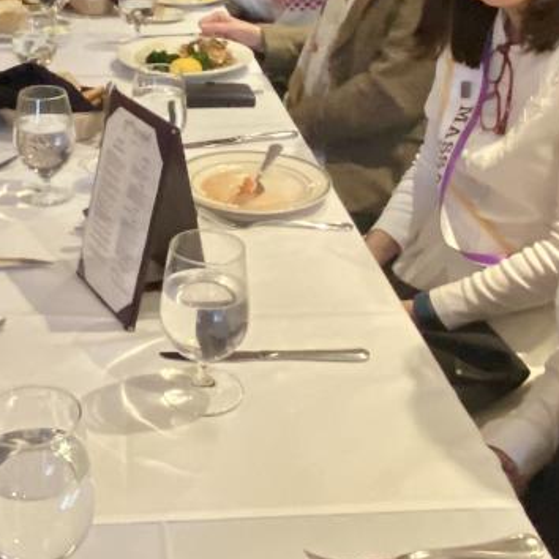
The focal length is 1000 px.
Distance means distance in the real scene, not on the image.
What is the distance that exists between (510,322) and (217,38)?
3.82 feet

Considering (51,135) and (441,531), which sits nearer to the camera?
(441,531)

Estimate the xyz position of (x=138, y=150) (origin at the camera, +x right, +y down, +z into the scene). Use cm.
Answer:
(-17, -16, 120)

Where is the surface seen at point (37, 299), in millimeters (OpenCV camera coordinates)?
(-312, 26, 1267)

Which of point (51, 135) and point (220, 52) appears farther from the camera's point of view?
point (220, 52)

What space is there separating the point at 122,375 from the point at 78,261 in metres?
0.29

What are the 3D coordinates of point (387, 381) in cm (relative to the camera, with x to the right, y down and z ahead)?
(12, 11, 115)

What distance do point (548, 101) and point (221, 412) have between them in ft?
2.84

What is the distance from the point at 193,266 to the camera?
1.09 metres

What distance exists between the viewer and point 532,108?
1664 millimetres

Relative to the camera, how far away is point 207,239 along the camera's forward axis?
3.68ft

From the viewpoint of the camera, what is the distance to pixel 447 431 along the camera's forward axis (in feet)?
3.54

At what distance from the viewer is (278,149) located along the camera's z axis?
171 cm

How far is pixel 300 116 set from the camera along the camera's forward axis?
2.34 m

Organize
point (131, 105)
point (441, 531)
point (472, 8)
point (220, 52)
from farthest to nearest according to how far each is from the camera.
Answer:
point (220, 52)
point (472, 8)
point (131, 105)
point (441, 531)

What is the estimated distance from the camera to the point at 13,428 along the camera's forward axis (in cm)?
88

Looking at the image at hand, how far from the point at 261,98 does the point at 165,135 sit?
1030 mm

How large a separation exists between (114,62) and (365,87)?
607mm

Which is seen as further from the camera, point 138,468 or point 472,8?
point 472,8

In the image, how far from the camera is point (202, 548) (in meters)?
0.89

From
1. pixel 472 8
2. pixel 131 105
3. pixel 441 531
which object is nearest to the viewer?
pixel 441 531

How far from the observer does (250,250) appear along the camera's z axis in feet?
4.73

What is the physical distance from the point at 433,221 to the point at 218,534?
113cm
